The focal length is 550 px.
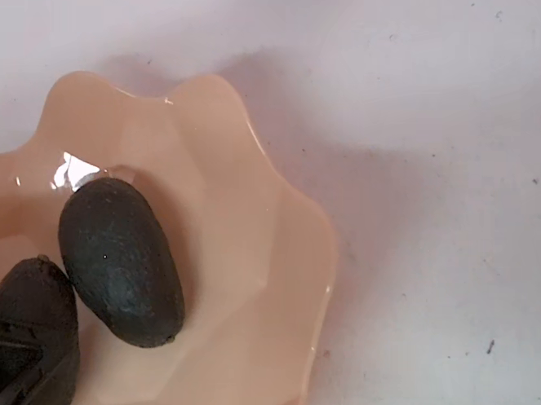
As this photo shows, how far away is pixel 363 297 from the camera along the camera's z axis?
0.949ft

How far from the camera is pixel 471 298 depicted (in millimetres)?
277

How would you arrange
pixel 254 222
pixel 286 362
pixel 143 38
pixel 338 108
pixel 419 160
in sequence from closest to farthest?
1. pixel 286 362
2. pixel 254 222
3. pixel 419 160
4. pixel 338 108
5. pixel 143 38

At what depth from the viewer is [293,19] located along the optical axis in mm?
370

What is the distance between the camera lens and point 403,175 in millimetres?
309

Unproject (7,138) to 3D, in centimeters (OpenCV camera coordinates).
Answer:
(-21.2, -4.9, 40.8)

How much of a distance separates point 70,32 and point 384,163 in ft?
0.909

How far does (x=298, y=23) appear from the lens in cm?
36.8

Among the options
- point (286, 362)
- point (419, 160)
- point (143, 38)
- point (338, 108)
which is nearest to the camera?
point (286, 362)

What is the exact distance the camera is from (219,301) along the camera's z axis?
0.982 ft

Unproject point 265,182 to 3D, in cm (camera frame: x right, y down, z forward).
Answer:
(-0.5, -0.9, 27.5)

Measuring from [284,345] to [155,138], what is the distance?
0.442ft

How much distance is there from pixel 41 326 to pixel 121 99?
12.9 centimetres

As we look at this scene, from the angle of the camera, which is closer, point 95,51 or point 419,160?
point 419,160

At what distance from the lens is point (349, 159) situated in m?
0.320

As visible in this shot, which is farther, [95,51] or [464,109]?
[95,51]

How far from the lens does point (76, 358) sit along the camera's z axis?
0.290 metres

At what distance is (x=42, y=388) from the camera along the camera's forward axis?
259mm

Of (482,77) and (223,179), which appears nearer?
(223,179)

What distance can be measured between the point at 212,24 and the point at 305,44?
0.073 m

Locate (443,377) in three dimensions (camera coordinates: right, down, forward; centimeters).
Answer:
(7.3, 7.4, 26.8)

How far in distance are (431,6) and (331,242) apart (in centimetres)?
17.8

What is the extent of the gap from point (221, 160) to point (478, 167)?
0.127 metres
